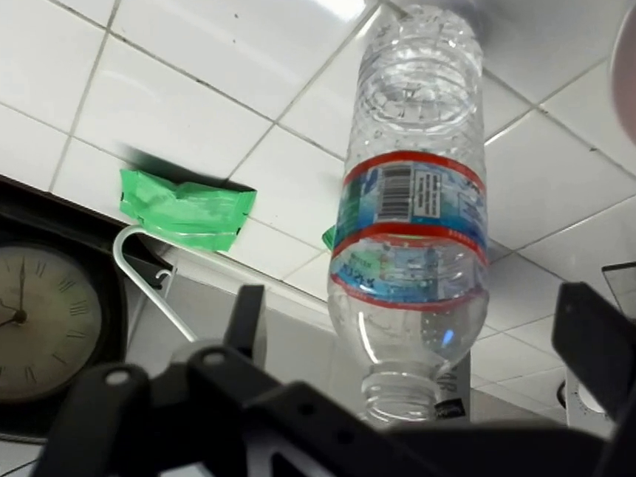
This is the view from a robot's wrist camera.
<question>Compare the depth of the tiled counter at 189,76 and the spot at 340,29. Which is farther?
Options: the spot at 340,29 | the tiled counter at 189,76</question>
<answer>the tiled counter at 189,76</answer>
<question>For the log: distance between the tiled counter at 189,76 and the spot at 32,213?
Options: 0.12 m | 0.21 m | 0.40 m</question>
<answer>0.21 m</answer>
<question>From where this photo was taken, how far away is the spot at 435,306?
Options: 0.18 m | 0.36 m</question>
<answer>0.18 m</answer>
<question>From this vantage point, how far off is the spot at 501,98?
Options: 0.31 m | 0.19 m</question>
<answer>0.31 m</answer>
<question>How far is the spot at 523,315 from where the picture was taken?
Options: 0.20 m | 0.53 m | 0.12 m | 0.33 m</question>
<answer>0.53 m</answer>
